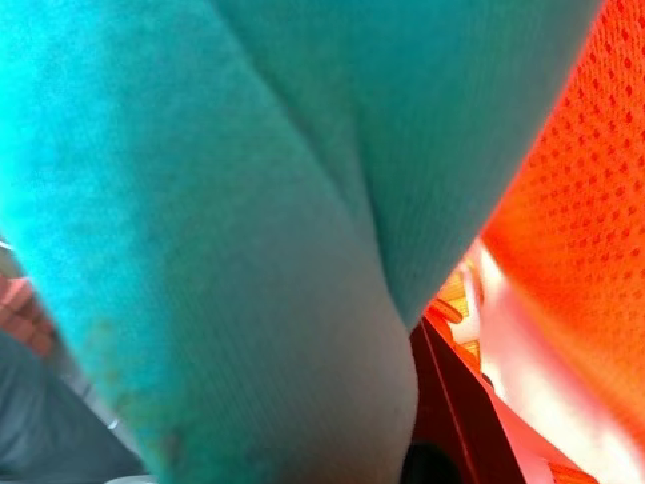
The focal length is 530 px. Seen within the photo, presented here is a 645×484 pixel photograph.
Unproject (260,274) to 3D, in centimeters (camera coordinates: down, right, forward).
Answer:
(0.3, -0.6, 5.4)

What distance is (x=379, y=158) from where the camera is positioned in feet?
0.20

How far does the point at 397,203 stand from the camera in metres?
0.06

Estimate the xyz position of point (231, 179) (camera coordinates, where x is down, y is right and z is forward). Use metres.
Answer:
(-0.006, -0.009, 0.053)

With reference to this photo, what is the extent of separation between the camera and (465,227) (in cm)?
6.5

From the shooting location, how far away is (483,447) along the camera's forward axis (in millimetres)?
63

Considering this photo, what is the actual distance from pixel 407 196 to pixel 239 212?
0.02 metres

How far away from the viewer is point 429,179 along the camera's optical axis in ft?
0.20

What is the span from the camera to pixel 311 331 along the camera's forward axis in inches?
2.21

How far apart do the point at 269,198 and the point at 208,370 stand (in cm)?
1.9

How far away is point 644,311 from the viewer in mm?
170

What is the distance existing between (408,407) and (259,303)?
0.074 feet

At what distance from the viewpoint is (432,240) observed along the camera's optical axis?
2.52 inches

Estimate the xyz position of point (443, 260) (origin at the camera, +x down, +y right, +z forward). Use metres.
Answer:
(0.002, 0.015, 0.066)

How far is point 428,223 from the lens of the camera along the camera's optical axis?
6.3cm
